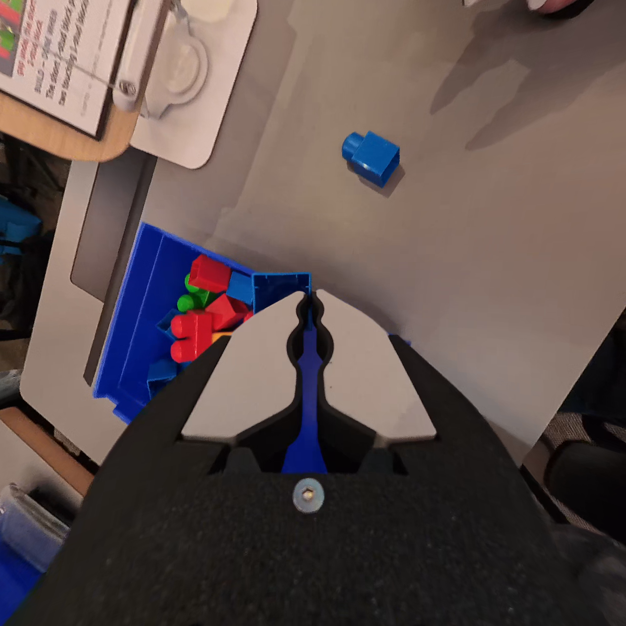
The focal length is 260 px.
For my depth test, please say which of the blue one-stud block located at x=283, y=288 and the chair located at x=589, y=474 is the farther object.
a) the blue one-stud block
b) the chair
b
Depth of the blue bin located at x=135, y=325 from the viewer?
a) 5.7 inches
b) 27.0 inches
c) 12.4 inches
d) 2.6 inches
c
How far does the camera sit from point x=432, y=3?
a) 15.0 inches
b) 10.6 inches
b
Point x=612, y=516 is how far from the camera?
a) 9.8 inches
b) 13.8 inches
a
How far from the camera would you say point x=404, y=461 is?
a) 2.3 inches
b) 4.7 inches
a
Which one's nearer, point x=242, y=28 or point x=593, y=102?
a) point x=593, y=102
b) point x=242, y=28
a
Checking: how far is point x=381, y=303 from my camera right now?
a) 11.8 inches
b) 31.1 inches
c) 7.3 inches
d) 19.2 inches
a
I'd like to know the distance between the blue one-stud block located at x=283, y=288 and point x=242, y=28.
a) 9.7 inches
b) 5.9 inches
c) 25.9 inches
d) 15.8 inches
d
